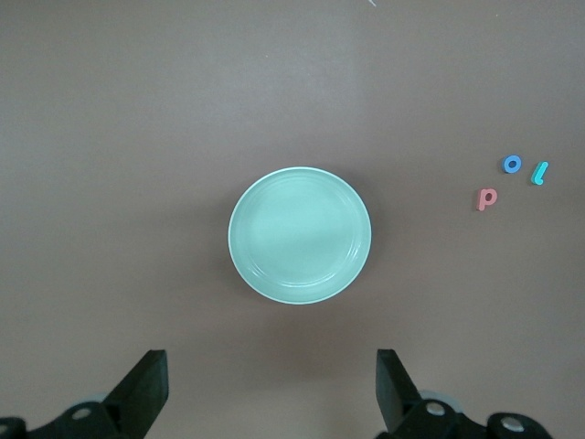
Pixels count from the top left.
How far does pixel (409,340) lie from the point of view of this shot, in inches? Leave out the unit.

22.3

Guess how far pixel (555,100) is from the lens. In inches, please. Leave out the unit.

19.1

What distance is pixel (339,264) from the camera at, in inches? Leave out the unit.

20.4

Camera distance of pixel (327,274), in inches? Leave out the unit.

20.6

